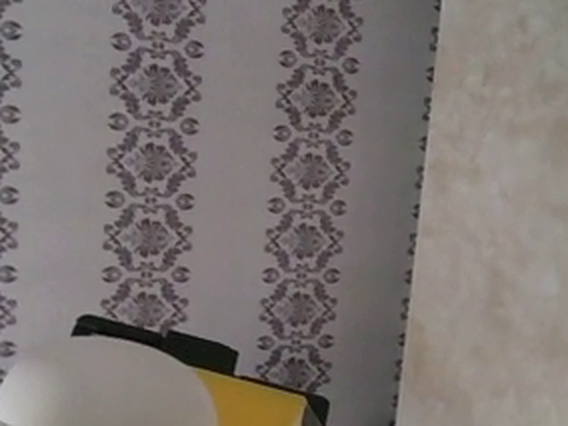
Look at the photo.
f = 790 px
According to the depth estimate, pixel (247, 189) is 65.1 cm from the camera.
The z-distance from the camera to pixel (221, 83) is 63.3 cm.
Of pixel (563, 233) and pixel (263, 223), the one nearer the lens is pixel (563, 233).
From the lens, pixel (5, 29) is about 57.6 cm away.
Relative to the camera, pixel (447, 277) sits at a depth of 58.6 cm.
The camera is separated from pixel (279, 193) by 66.1 cm.
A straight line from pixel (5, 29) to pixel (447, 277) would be 37.0 cm long.
